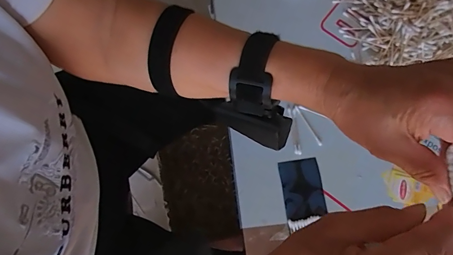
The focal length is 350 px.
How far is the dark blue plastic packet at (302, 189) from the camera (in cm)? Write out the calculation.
Endpoints: (297, 160), (306, 217)
Actual size ≈ 8.7 cm
Size in the image = √((306 − 297)² + (217 − 160)²) = 58 px
Distance from the camera = focal length × actual size ÷ size in the image = 350 × 8.7 ÷ 58 = 52.5 cm
